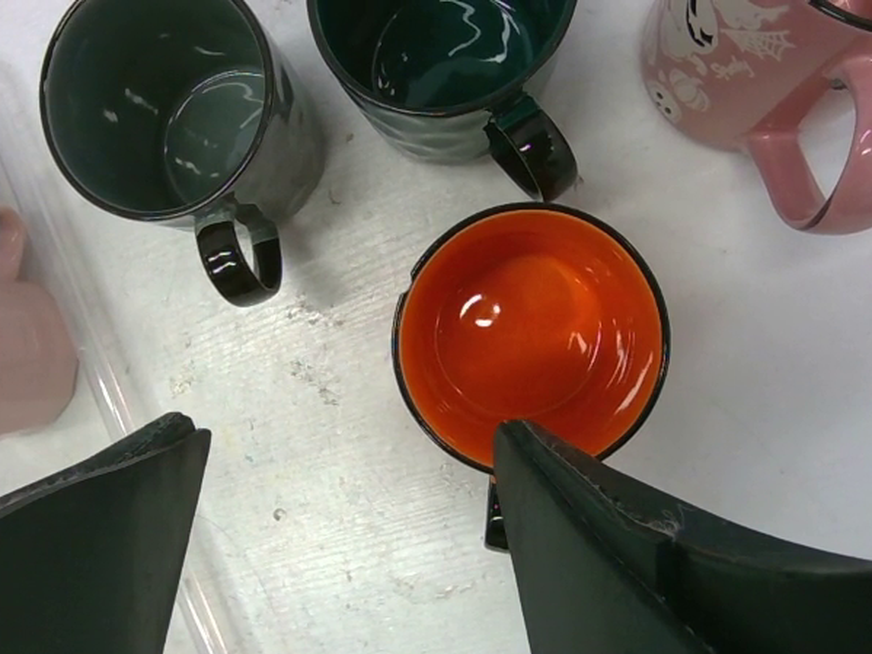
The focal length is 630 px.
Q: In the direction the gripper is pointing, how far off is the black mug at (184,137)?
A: Close to 19.2 centimeters.
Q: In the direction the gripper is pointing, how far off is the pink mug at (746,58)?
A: Close to 10.9 centimeters.
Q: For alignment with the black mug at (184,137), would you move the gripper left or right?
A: Easy: left.
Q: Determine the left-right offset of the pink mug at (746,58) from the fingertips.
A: About 12.2 centimeters to the right, I think.
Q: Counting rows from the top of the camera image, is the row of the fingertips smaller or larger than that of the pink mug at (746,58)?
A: The row number is larger for the fingertips.
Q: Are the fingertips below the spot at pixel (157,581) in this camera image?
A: No.
